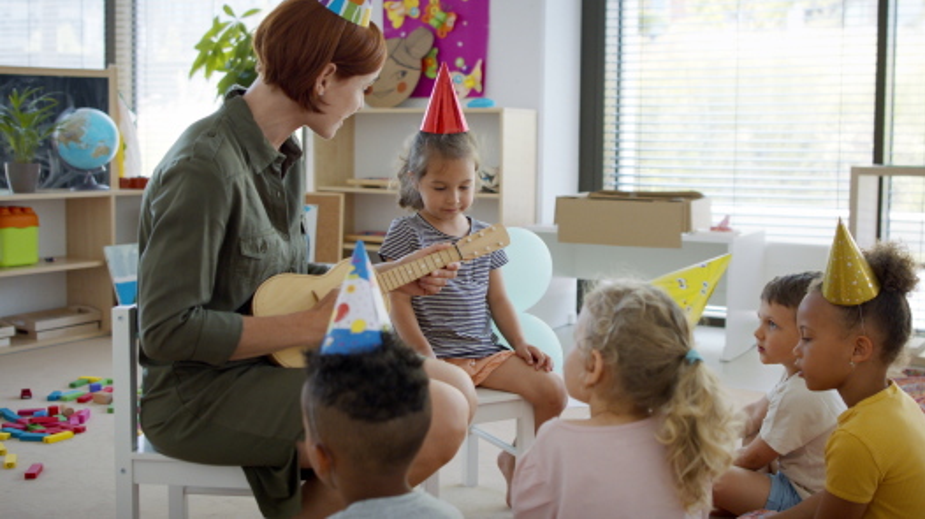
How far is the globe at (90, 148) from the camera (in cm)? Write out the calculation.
Edges: (85, 107), (85, 189)
True size ≈ 34.3 cm
Size in pixels = 189 − 107 = 82 px
Focal length ≈ 1050 px
Distance from the camera = focal length × true size / size in pixels = 1050 × 34.3 / 82 = 439.2 cm
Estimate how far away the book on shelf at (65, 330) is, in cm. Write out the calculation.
Edges: (24, 337), (99, 325)
True size ≈ 32.7 cm
Size in pixels = √((99 − 24)² + (337 − 325)²) = 76 px
Distance from the camera = focal length × true size / size in pixels = 1050 × 32.7 / 76 = 451.8 cm
